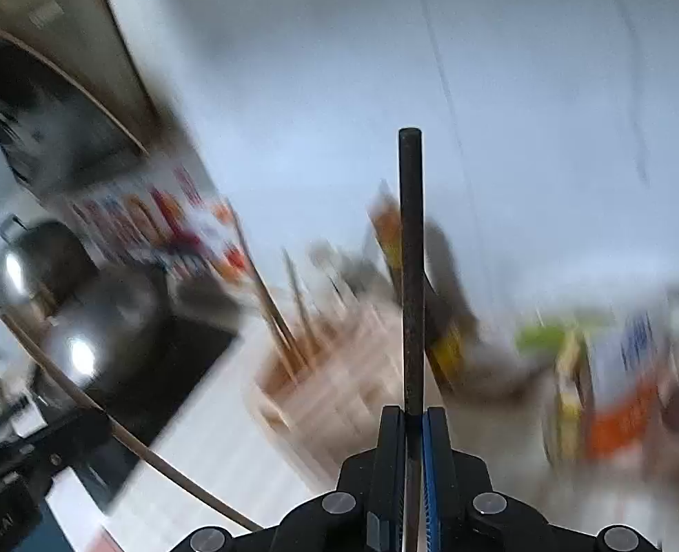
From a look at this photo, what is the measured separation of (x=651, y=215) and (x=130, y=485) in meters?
0.714

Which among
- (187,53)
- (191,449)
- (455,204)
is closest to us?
(455,204)

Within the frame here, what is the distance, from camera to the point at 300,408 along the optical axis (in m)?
0.276

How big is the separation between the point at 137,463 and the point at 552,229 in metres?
0.633

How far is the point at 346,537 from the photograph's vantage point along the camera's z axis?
0.069 meters

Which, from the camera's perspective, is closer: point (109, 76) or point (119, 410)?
point (109, 76)

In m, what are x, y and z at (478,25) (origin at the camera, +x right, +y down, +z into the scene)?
(0.093, -0.187, 0.262)

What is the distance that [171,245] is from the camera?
80.7cm

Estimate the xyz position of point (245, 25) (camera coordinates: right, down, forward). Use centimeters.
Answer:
(-10.5, -25.2, 37.4)

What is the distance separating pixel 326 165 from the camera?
1.463ft

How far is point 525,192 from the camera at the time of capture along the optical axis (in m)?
0.332

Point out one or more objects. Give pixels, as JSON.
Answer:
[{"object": "dark chopstick", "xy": [412, 255]}]

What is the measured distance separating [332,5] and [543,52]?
0.179 m

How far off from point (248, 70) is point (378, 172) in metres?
0.183

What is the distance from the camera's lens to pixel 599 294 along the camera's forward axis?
12.60 inches

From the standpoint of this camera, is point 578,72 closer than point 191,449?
Yes

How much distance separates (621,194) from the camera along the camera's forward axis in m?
0.278

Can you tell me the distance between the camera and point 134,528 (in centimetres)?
46.2
